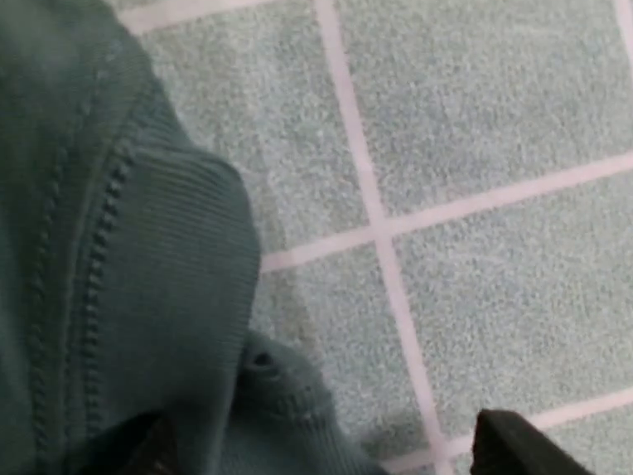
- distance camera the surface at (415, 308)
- 12.2 centimeters
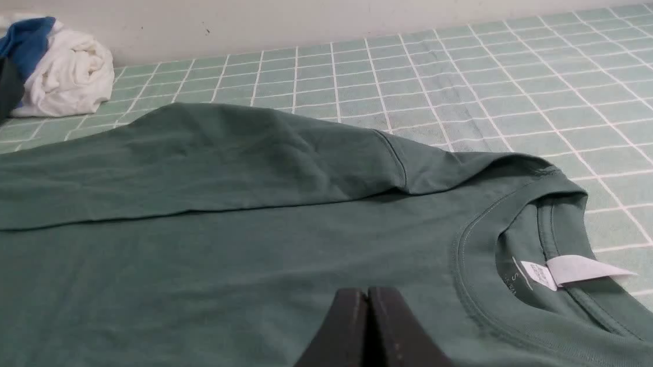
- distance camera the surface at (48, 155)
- 54.8 centimeters
